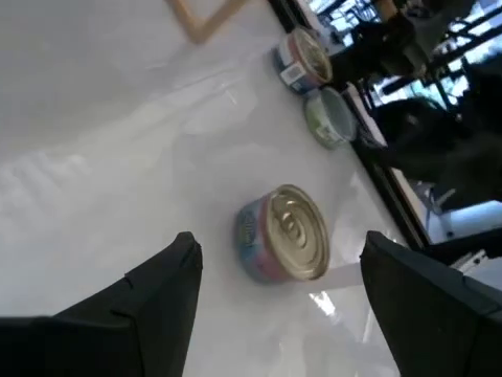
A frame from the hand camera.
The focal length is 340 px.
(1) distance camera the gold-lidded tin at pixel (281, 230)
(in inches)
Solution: approximately 10.8 in
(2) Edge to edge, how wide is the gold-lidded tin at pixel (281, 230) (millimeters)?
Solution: approximately 82 mm
